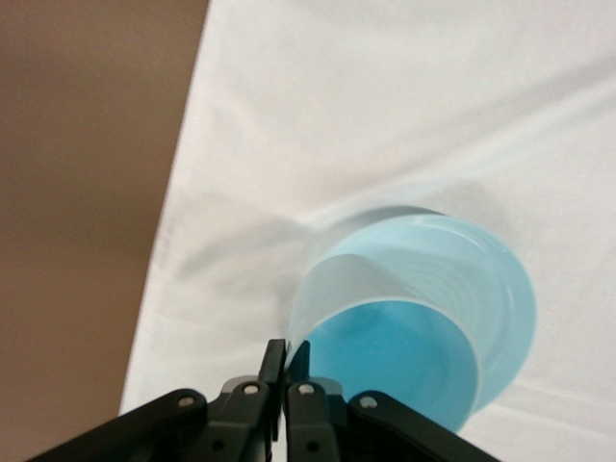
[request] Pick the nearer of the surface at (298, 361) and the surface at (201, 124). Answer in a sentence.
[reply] Comparing the surface at (298, 361) with the surface at (201, 124), the nearer to the camera is the surface at (298, 361).
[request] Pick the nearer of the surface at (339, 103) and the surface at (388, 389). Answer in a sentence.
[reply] Comparing the surface at (339, 103) with the surface at (388, 389), the nearer to the camera is the surface at (388, 389).
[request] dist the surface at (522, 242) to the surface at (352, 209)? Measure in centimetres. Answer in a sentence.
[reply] The surface at (522, 242) and the surface at (352, 209) are 13.3 centimeters apart.
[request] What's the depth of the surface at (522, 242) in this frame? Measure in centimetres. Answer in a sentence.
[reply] The depth of the surface at (522, 242) is 28.3 centimeters.
